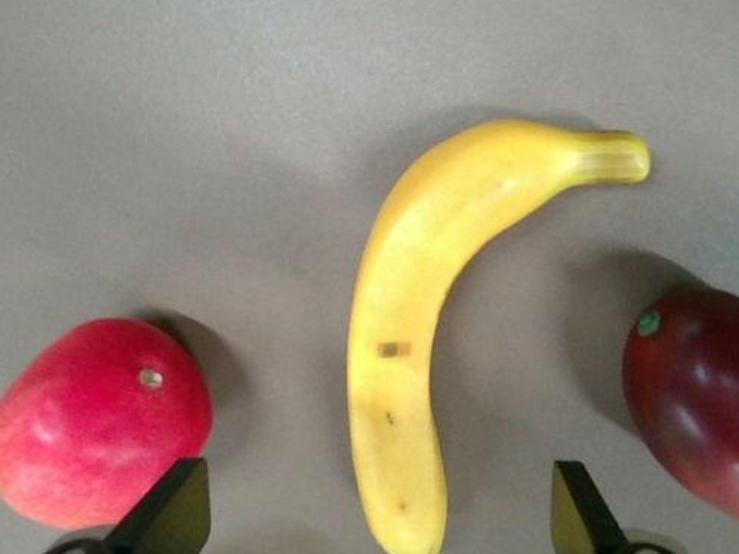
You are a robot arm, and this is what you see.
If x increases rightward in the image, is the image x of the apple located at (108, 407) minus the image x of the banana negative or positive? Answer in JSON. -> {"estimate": "negative"}
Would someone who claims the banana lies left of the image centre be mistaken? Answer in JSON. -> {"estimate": "yes"}
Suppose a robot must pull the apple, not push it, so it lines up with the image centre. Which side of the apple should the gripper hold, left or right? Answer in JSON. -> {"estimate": "right"}
